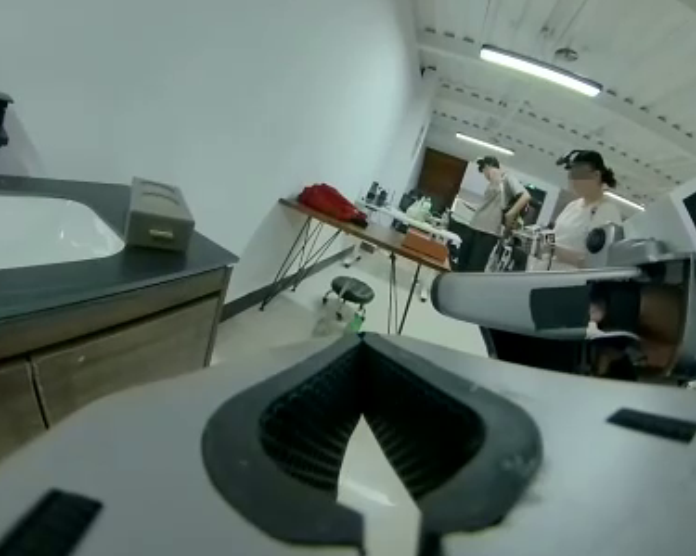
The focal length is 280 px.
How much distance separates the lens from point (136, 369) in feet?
1.471

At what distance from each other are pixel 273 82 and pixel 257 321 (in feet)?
4.289

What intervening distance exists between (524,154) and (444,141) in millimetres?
1504

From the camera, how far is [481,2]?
156.2cm

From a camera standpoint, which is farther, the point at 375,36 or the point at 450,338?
the point at 450,338

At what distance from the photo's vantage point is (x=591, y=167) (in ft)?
3.302

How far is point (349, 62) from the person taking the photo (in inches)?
55.31

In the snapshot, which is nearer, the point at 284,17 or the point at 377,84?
the point at 284,17

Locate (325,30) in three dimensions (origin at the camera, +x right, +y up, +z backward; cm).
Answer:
(-12.2, 122.6, -104.4)

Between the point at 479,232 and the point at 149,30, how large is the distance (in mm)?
3001

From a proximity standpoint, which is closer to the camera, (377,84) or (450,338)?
(377,84)

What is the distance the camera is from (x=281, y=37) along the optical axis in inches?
33.13

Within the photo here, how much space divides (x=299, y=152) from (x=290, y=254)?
2.351ft

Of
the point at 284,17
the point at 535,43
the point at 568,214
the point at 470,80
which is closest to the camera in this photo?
the point at 284,17

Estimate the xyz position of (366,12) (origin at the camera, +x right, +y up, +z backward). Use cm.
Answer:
(11.5, 166.0, -124.9)

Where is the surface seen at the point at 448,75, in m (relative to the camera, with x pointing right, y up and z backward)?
(1.508, 2.905, -3.231)

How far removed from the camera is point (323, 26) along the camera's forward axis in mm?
1012

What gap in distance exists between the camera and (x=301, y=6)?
816 mm

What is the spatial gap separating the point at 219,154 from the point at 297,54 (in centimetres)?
60.4

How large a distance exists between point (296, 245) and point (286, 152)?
73.6 cm

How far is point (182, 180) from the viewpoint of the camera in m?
0.844

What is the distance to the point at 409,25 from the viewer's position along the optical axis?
6.460 feet

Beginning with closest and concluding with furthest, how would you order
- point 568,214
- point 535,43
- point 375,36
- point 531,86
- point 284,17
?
1. point 284,17
2. point 568,214
3. point 375,36
4. point 535,43
5. point 531,86
